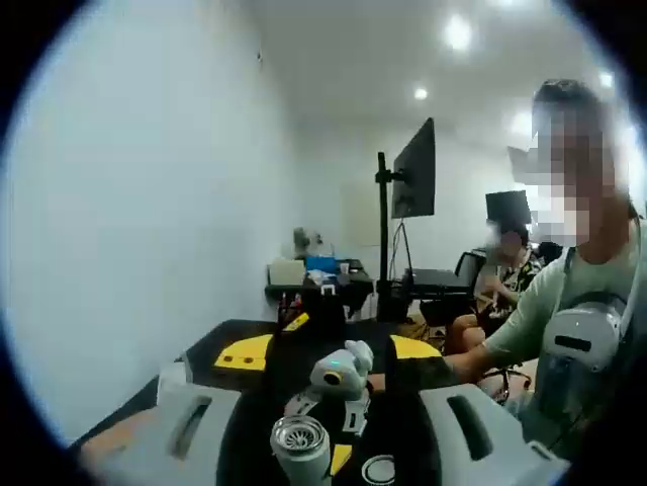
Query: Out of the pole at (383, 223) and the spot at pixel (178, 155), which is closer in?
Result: the spot at pixel (178, 155)
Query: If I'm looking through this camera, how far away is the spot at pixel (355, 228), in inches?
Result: about 96.6 in
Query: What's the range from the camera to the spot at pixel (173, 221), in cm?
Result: about 51.5 cm
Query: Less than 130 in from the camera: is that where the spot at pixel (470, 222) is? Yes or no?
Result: yes
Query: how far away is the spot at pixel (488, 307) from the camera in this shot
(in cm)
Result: about 113.7 cm
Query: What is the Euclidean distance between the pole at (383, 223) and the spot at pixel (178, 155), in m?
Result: about 0.863 m
